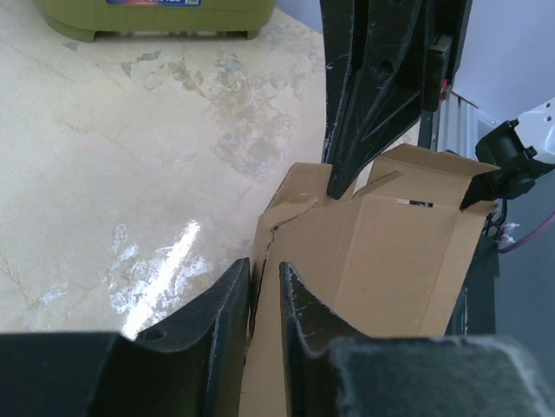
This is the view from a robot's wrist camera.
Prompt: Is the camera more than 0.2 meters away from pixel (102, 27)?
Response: yes

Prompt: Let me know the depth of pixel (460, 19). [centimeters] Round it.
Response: Around 16 centimeters.

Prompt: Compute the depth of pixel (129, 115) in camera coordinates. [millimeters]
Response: Close to 417 millimeters.

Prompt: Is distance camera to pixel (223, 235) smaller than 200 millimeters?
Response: no

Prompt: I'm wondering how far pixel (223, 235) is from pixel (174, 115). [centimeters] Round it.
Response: It's about 18 centimeters.

